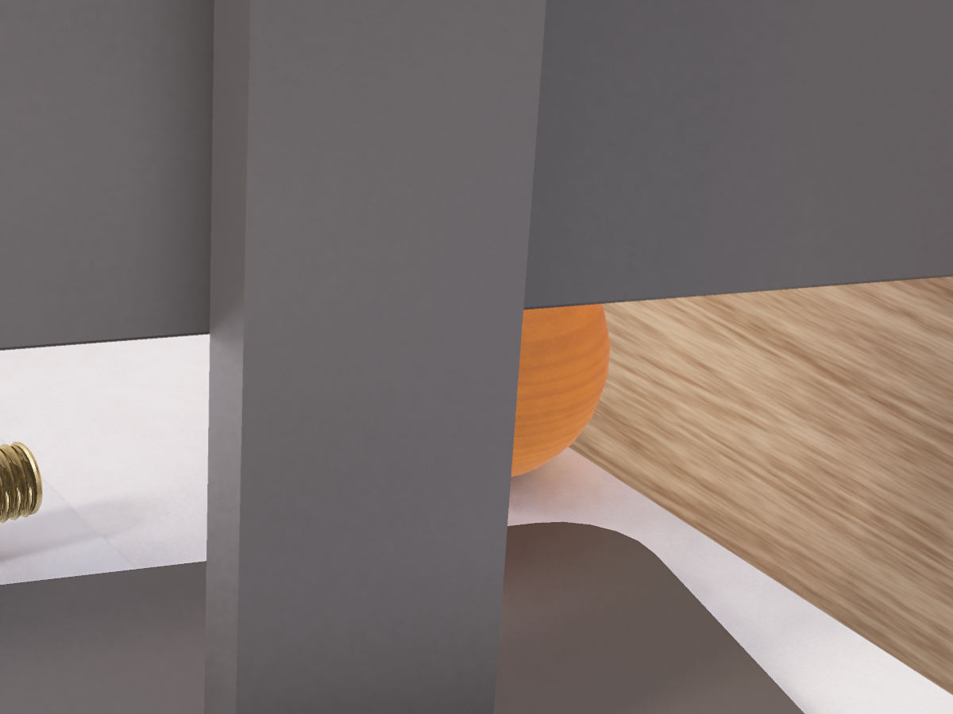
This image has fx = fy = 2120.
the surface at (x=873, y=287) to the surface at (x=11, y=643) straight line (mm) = 471
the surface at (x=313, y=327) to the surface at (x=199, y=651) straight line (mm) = 129
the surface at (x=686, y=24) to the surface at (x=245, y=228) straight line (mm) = 105
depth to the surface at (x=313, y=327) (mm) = 391
